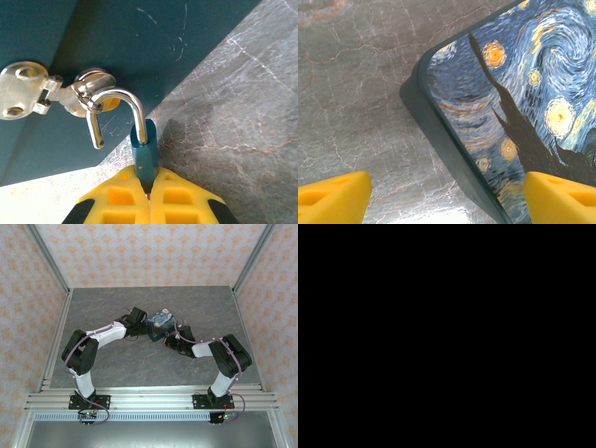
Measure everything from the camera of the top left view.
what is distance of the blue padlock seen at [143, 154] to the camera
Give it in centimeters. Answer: 7.5
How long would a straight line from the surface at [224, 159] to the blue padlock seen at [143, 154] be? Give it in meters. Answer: 0.033
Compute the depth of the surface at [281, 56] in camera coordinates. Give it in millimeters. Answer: 63
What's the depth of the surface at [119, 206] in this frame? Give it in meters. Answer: 0.061
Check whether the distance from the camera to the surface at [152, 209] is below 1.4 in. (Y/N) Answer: N
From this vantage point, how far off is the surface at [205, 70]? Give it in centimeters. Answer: 8.2
